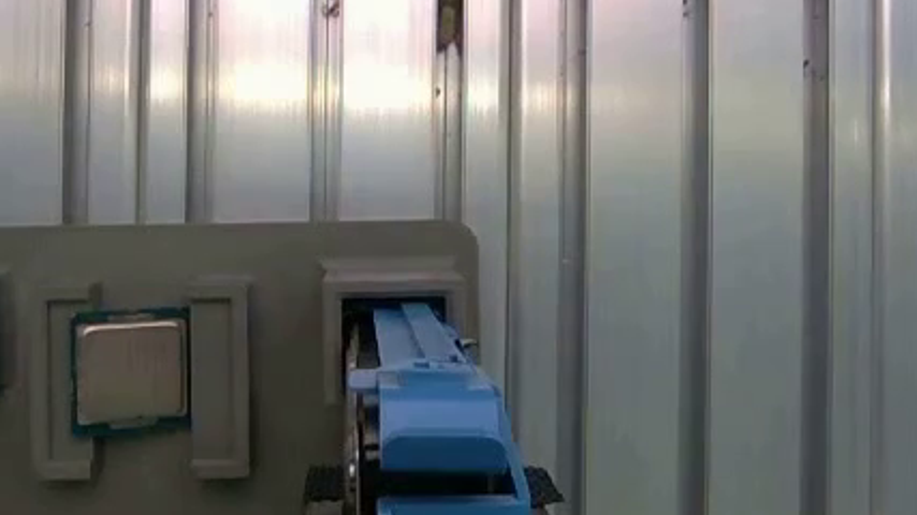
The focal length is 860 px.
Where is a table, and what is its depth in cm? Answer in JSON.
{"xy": [761, 192], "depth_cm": 27.7}
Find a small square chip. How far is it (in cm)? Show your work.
Pixel: (132, 368)
Opposite edges: (131, 314), (131, 430)
Size in the image = 430 - 314 = 116 px
Physical size ~ 3.5 cm
Distance from the camera = focal length * physical size / size in the image = 860 * 3.5 / 116 = 25.9 cm
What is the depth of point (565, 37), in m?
0.279
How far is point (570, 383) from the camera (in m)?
0.275
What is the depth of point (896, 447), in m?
0.274
